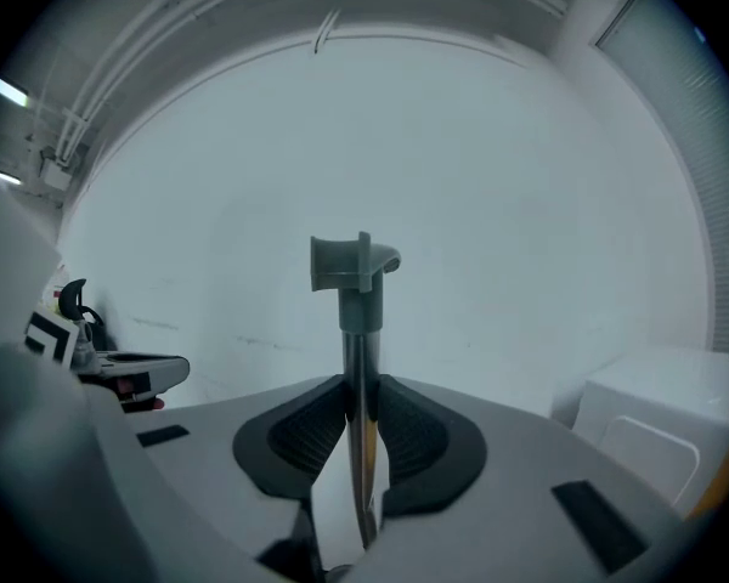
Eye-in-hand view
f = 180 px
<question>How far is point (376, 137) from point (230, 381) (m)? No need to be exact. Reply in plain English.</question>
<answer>approx 0.55 m</answer>
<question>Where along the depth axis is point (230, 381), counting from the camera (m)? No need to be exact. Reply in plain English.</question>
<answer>The depth is 0.28 m.</answer>
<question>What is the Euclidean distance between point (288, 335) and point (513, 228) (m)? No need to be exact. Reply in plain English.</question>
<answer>Straight line: 0.44 m.</answer>
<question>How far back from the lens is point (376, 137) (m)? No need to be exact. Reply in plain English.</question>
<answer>Roughly 0.30 m from the viewpoint.</answer>
